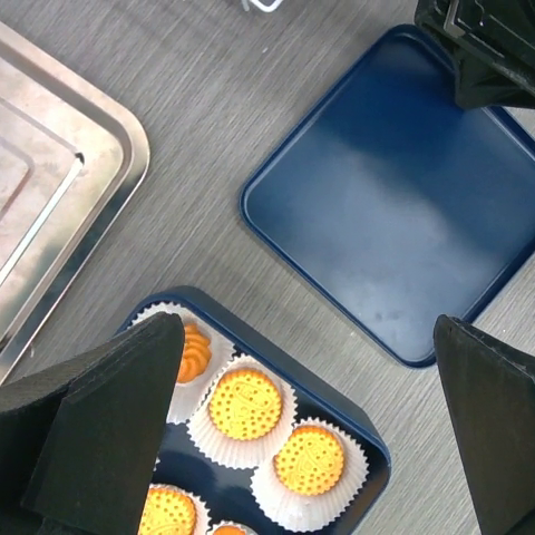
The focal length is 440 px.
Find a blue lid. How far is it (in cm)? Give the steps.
Pixel: (407, 201)
Edges: (314, 109), (504, 285)
Size in the image = sqrt((504 - 314)**2 + (285 - 109)**2) = 259 px
Actual size ~ 18.8 cm
Depth = focal length * actual size / size in the image = 440 * 18.8 / 259 = 31.9 cm
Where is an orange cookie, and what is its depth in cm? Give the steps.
Pixel: (310, 461)
Edges: (291, 490), (332, 433)
Size in the image = sqrt((332 - 291)**2 + (490 - 433)**2) = 70 px
Actual size ~ 4.8 cm
Depth = focal length * actual size / size in the image = 440 * 4.8 / 70 = 30.2 cm
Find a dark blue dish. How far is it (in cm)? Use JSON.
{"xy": [223, 487], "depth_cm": 30.2}
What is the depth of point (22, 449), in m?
0.068
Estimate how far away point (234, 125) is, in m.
0.302
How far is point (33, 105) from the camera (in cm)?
28.7
